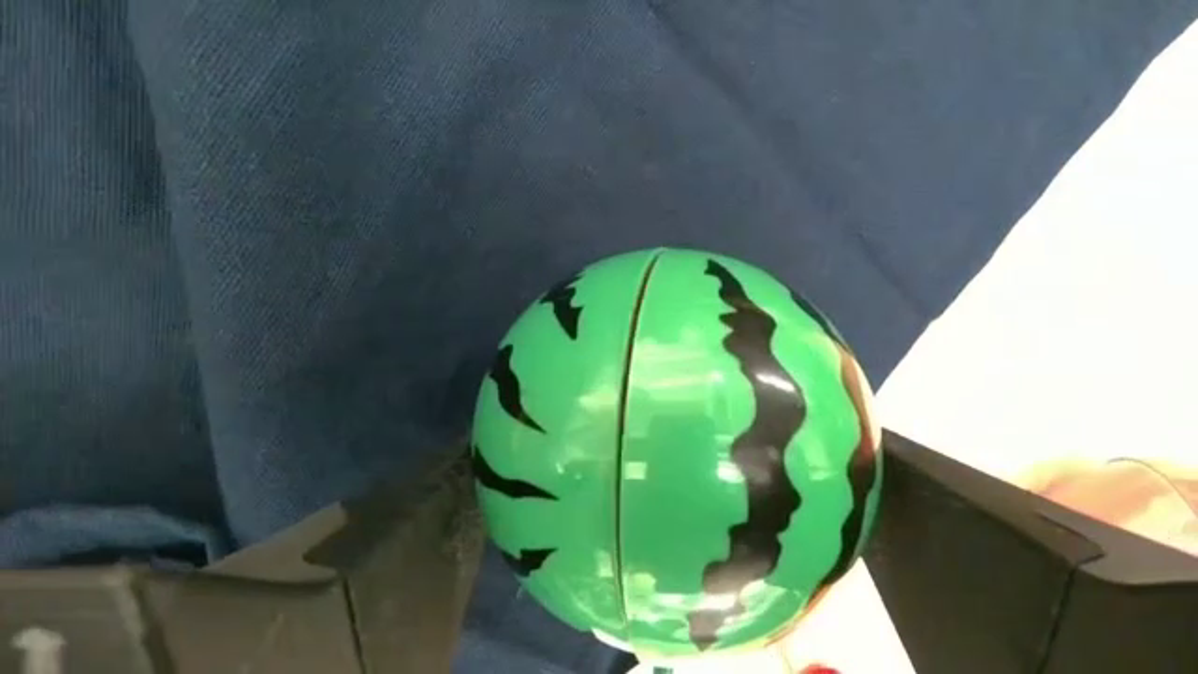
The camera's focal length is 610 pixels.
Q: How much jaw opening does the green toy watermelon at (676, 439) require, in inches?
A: Approx. 2.1 in.
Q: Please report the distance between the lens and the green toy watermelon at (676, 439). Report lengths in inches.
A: Approx. 2.8 in.
